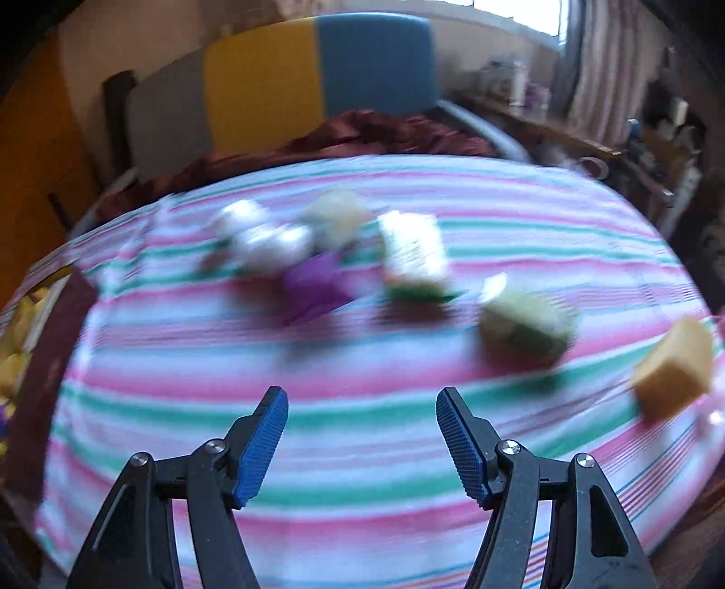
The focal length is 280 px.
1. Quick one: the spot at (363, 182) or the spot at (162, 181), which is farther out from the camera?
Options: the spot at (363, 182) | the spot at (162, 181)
the spot at (162, 181)
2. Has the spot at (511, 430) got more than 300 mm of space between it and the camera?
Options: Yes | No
No
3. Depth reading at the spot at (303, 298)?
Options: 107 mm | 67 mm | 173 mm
173 mm
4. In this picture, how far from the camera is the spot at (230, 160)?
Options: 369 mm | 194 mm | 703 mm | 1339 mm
369 mm
